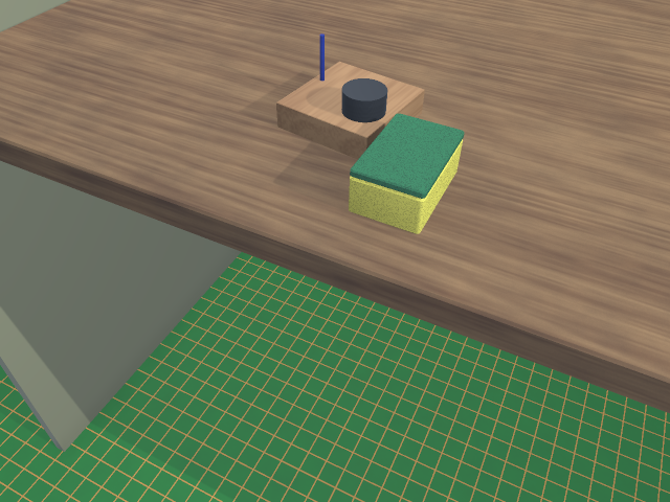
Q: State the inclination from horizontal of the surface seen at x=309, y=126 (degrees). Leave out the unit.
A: 90
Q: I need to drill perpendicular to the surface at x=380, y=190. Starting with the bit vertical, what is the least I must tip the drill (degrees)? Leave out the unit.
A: 87
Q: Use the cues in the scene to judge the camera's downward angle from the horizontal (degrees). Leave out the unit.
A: 44
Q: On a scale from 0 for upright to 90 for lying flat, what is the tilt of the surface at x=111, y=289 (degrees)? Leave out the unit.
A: 0
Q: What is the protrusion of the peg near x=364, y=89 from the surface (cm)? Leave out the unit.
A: 2.0
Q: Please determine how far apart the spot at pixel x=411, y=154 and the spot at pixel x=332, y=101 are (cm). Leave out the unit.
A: 11.8
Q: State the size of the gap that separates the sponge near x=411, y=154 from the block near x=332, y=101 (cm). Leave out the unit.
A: 1.2
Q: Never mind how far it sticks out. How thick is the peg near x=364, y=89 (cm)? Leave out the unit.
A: 3.9
